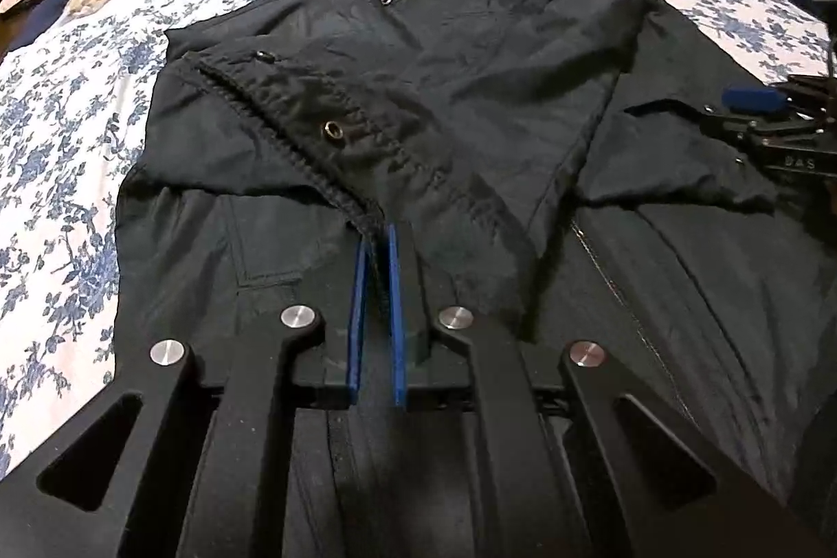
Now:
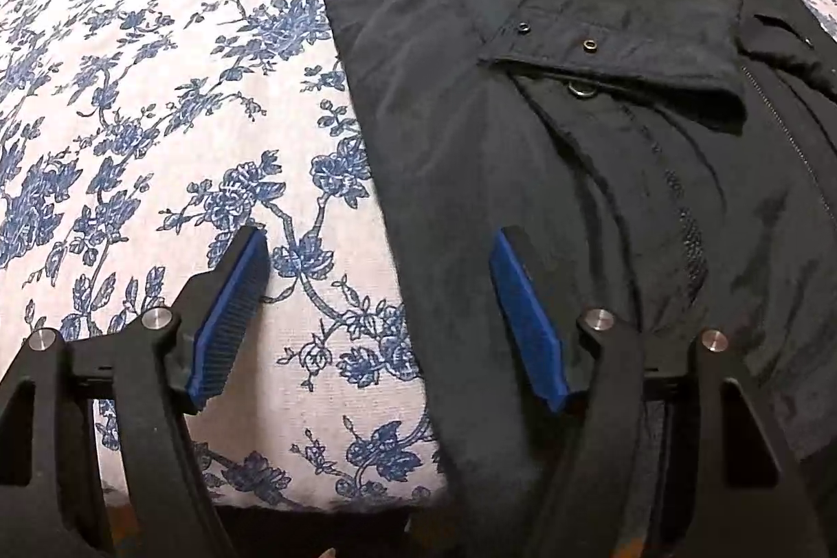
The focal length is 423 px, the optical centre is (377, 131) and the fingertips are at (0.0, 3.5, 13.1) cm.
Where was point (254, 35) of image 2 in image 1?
[73, 288]
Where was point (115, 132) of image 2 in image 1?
out of view
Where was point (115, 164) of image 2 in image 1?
out of view
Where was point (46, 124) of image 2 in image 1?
out of view
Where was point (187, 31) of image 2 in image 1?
[34, 278]
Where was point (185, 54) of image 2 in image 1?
[31, 309]
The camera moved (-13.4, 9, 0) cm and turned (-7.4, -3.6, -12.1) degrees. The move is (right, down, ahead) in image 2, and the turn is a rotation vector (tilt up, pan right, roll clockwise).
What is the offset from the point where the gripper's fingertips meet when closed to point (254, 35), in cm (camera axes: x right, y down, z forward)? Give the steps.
Same point in image 1: (73, 288)
Lens distortion: too large to triangulate
Estimated depth ≈ 23.6 cm
Right of the camera ≈ -7.2 cm
Down from the camera ≈ -5.6 cm
From the fingertips = (right, down, depth) - fingertips = (-7.2, -5.6, 23.6) - (0.0, 3.5, 13.1) = (-7.2, -9.1, 10.5) cm
Is that point where the fingertips would close? no
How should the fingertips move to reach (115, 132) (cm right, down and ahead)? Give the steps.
Same point in image 1: out of view, so can't triangulate
Estimated depth ≈ 17.1 cm
Right of the camera ≈ -12.3 cm
Down from the camera ≈ 0.1 cm
From the fingertips = (right, down, depth) - fingertips = (-12.3, 0.1, 17.1) - (0.0, 3.5, 13.1) = (-12.3, -3.4, 4.0) cm
Is that point where the fingertips would close? no
